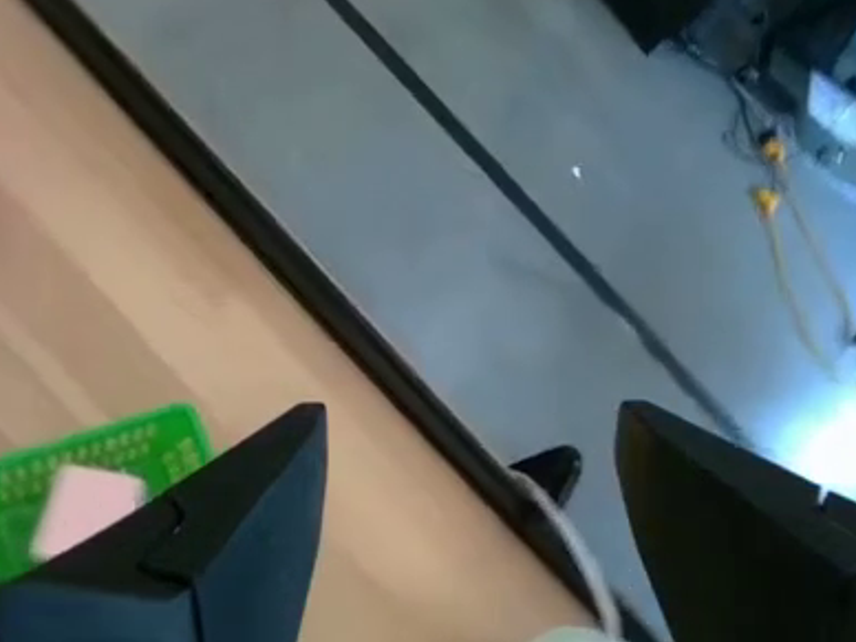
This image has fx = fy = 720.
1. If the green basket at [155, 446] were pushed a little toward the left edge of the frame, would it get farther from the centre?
yes
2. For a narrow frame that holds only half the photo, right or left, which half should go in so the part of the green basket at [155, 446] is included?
left
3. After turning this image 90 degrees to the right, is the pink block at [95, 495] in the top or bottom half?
top
